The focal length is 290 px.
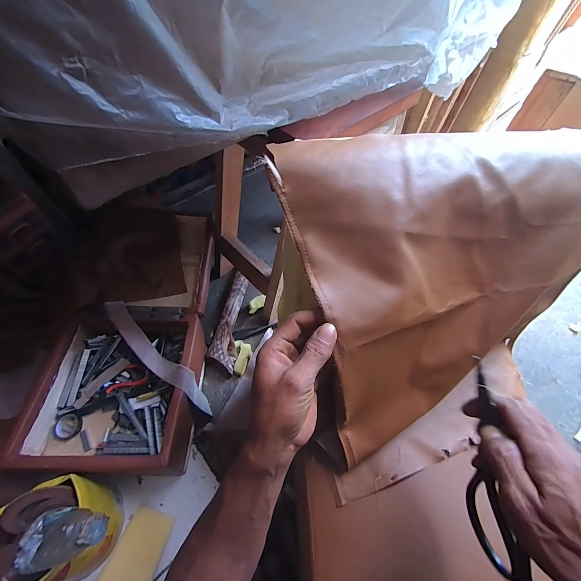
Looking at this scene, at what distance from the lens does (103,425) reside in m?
0.578

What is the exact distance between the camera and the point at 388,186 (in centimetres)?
29.4

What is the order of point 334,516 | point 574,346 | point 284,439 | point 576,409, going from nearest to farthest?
1. point 284,439
2. point 334,516
3. point 576,409
4. point 574,346

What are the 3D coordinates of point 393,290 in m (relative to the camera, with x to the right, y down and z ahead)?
(0.104, 0.000, 0.299)

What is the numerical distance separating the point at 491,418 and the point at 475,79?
1.397 m

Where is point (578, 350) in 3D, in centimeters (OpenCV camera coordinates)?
(77.2, 16.0, 79.0)

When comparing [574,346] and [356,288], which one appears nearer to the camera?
[356,288]

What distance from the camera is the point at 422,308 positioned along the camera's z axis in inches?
12.43

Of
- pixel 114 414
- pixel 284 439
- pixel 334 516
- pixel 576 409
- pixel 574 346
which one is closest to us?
pixel 284 439

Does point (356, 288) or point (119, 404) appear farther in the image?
point (119, 404)

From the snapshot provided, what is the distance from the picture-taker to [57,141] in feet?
0.891

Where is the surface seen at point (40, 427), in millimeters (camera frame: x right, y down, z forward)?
(-467, 255, 549)

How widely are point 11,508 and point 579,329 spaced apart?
50.55 inches

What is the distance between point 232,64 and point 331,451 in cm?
47.8

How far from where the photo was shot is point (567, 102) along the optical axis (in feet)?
3.110

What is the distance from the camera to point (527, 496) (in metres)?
0.210

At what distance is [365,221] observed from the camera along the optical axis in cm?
29.6

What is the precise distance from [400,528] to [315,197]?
383 mm

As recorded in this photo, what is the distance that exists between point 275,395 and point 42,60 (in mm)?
323

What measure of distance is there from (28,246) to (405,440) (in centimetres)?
85.8

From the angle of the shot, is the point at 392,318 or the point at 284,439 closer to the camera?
the point at 284,439

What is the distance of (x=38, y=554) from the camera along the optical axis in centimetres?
37.4

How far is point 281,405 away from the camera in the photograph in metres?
0.253
